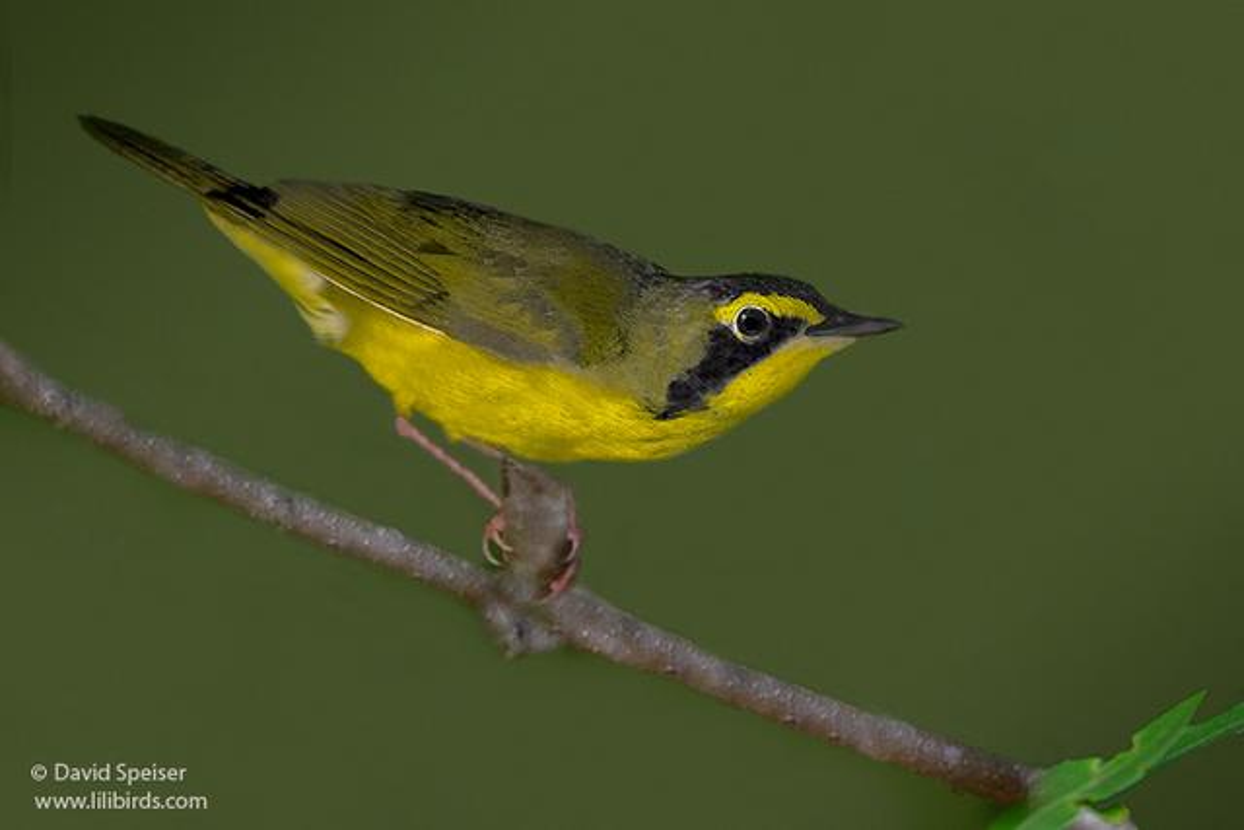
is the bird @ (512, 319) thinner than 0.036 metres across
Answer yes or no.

no

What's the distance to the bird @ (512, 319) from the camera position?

The camera is 0.417 metres from the bird @ (512, 319).

